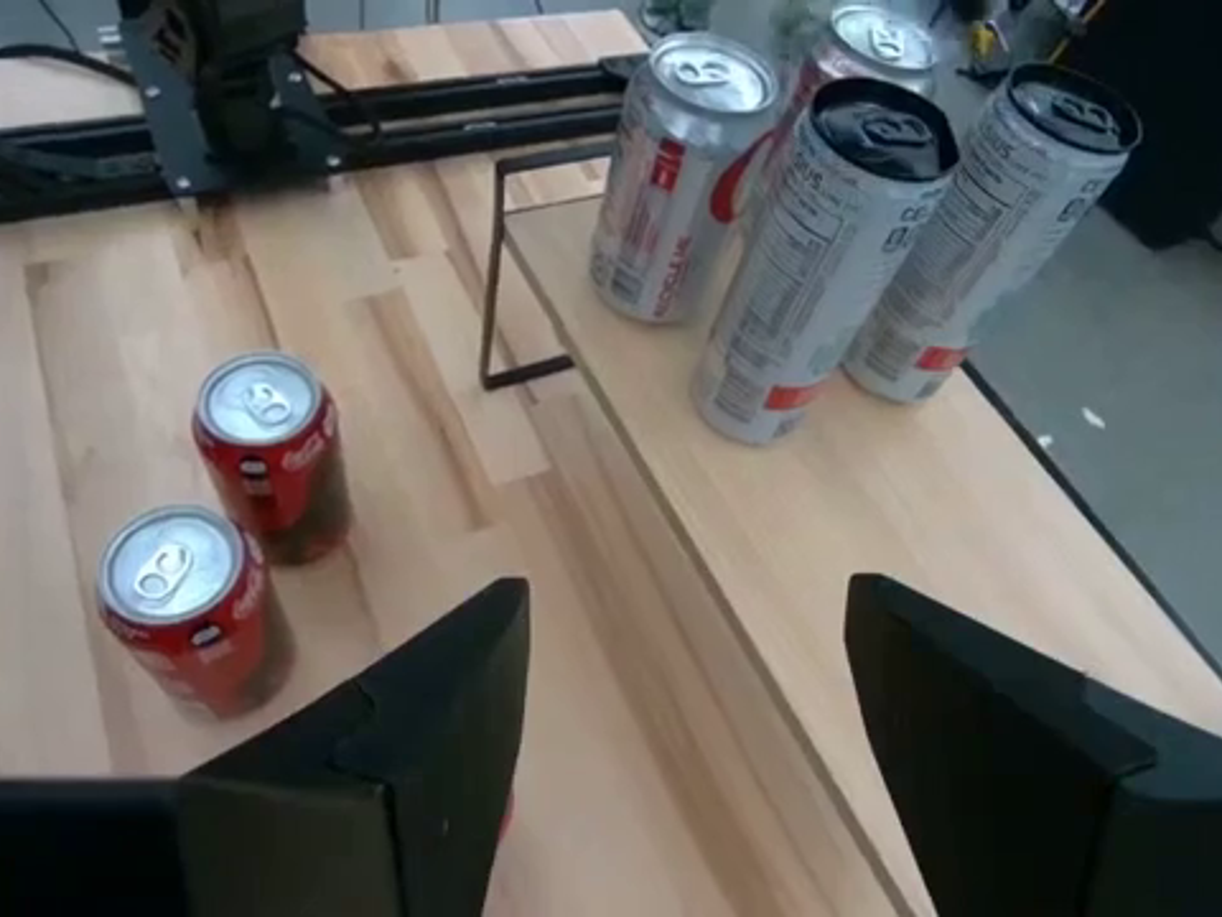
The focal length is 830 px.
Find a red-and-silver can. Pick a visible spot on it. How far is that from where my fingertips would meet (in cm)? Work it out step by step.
Where the fingertips would meet: at (699, 603), depth ~ 10.9 cm
Red-and-silver can: at (266, 411), depth ~ 38.3 cm
Forward = object depth - fingertip depth = 38.3 - 10.9 = 27.4 cm
Right of the fingertips ~ -17.4 cm
Down from the fingertips ~ -4.2 cm
Straight-line distance = sqrt(forward**2 + right**2 + down**2) = sqrt(27.4**2 + (-17.4)**2 + (-4.2)**2) = 32.7 cm
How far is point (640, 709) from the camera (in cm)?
46.7
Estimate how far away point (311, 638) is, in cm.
45.3
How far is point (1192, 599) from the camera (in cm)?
163.7
